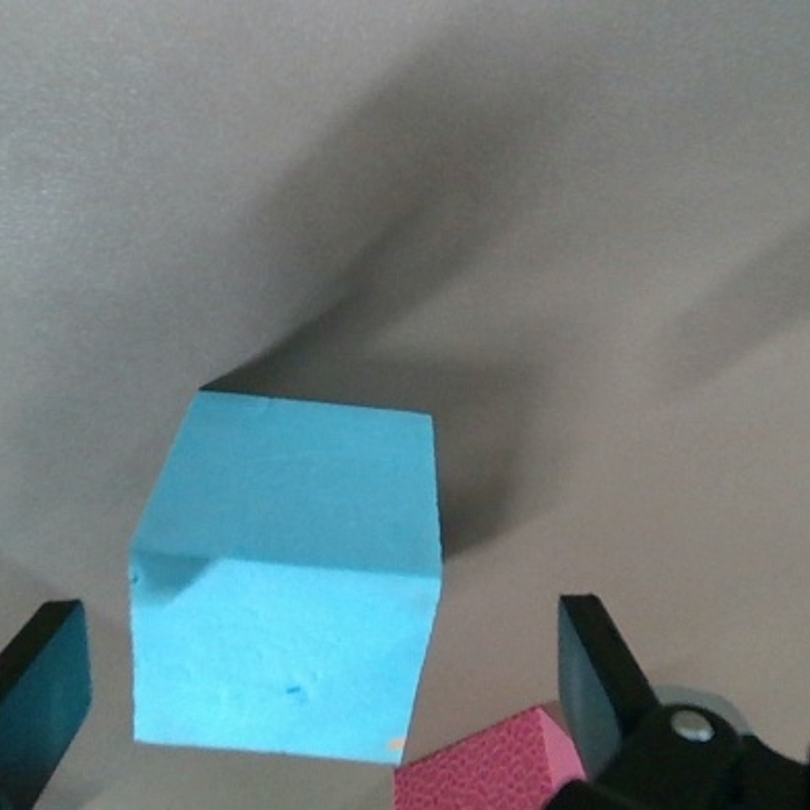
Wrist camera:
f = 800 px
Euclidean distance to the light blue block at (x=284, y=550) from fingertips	0.6 inches
